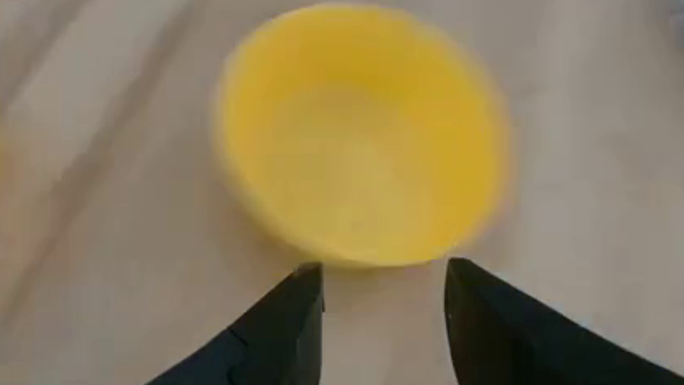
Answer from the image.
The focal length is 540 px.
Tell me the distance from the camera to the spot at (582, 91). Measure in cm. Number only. 32.4
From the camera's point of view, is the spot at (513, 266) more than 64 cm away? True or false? false
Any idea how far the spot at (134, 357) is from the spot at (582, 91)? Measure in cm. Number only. 28.3
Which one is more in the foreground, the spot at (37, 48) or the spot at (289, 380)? spot at (289, 380)
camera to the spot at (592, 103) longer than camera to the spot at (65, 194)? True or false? true
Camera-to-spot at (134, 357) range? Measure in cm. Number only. 19.7
